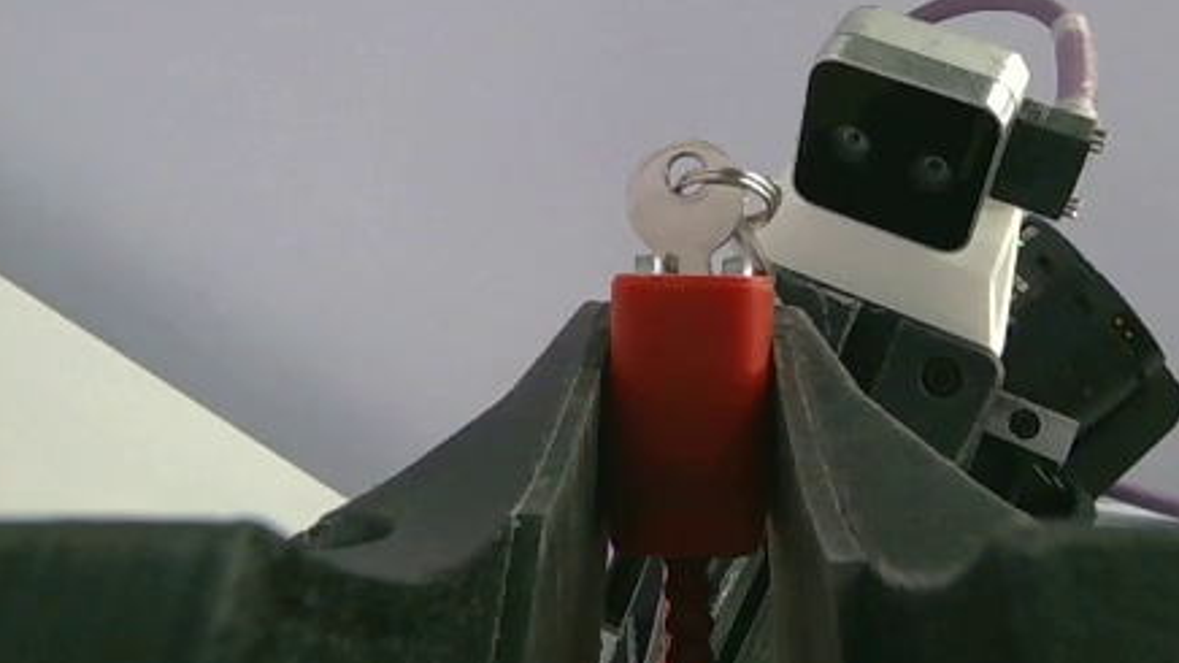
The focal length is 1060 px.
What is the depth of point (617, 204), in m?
0.654
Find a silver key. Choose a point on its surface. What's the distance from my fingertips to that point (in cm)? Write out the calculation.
Where the fingertips would meet: at (686, 329), depth ≈ 14.9 cm
Silver key: at (688, 225), depth ≈ 12.2 cm
Forward = object depth - fingertip depth = 12.2 - 14.9 = -2.7 cm
Right of the fingertips ≈ 0.1 cm
Down from the fingertips ≈ -1.5 cm
Distance = √(forward² + right² + down²) = √((-2.7)² + 0.1² + (-1.5)²) = 3.1 cm
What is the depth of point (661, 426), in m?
0.111
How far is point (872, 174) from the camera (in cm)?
22.4
